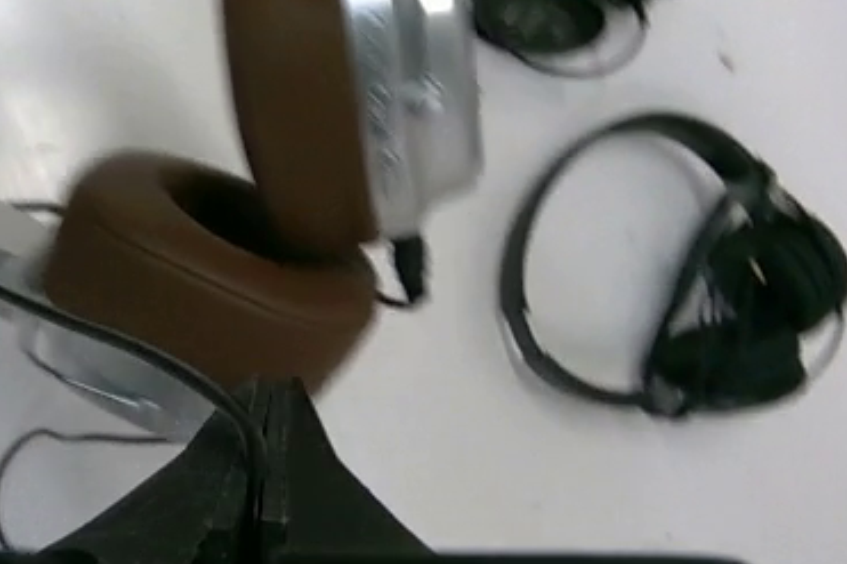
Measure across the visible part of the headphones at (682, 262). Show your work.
Physical size: about 15.0 cm
Endpoints: (598, 403), (748, 154)
Size in pixels = sqrt((748 - 598)^2 + (403 - 154)^2) = 291 px
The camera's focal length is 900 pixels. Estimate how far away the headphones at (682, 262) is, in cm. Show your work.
Depth = focal length * physical size / size in pixels = 900 * 15.0 / 291 = 46.4 cm
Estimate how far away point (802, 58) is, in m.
0.516
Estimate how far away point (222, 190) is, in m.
0.215
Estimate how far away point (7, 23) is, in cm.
37.0
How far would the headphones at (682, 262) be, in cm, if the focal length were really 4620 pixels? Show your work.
Depth = focal length * physical size / size in pixels = 4620 * 15.0 / 291 = 238.1 cm
